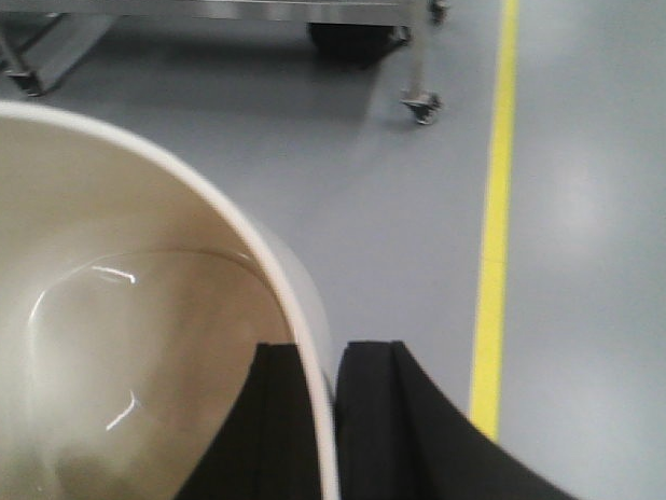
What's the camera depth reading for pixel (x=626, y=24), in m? 1.92 metres
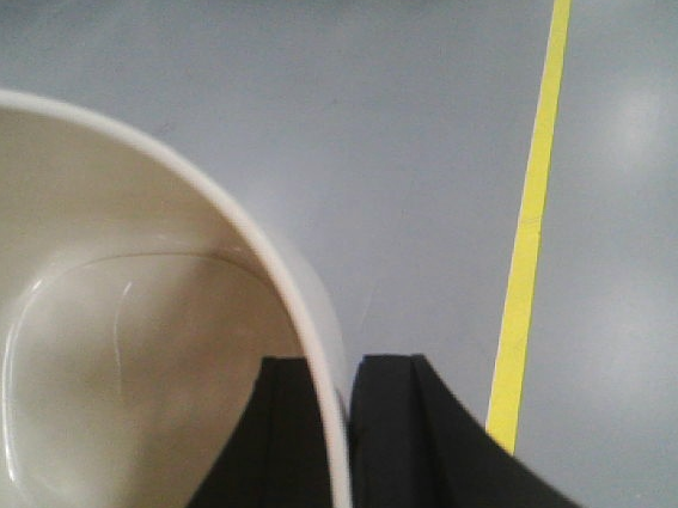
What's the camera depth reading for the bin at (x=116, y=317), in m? 0.18 metres
